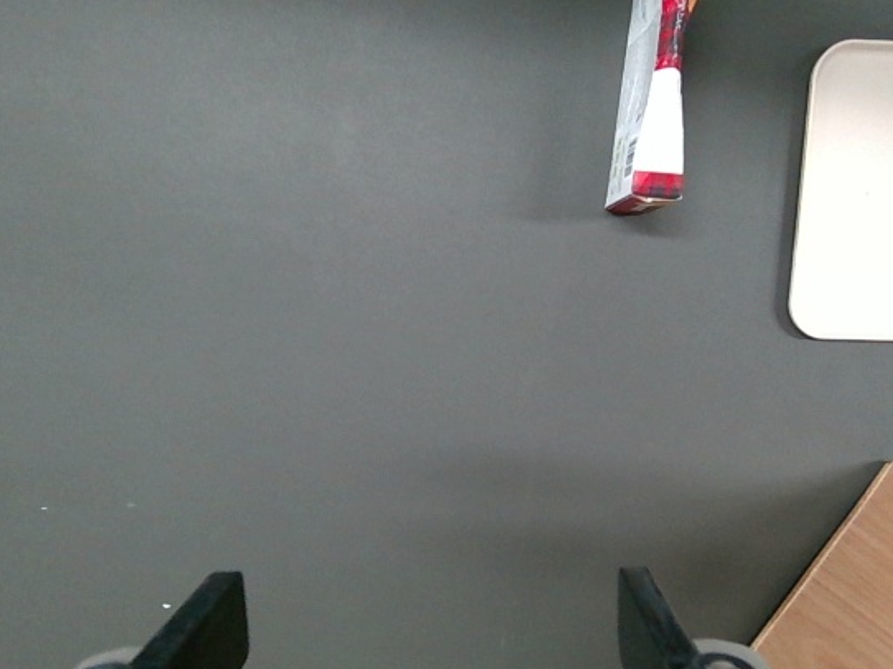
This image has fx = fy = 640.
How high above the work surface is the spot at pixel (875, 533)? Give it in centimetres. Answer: 5.6 cm.
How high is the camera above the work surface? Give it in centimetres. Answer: 59.1 cm.
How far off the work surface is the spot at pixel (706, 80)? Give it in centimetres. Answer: 0.0 cm.
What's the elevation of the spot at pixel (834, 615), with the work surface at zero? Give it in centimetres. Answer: 7.9 cm.
